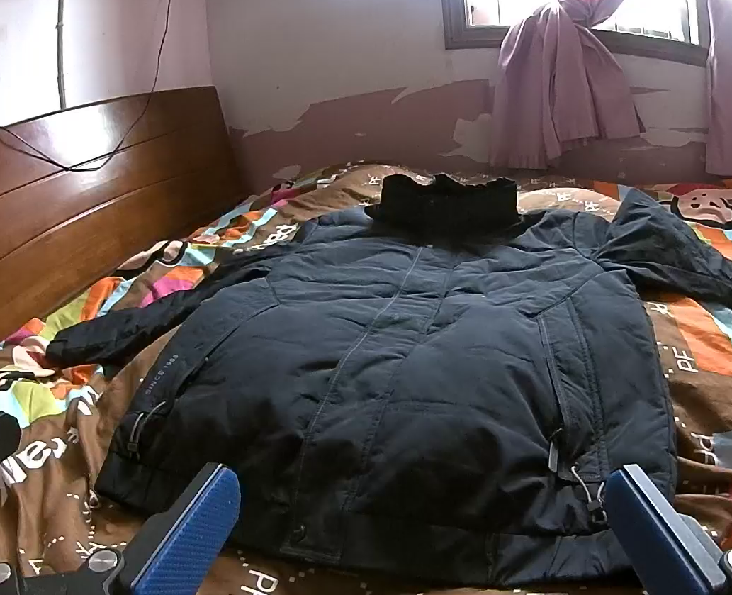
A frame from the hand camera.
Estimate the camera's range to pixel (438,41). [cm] 124.3 centimetres
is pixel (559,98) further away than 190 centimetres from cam nope
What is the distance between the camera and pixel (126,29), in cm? 105.0 centimetres
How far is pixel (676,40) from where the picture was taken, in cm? 96.5 centimetres
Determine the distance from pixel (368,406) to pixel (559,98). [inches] 46.6 inches
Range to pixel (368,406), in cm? 33.7 centimetres
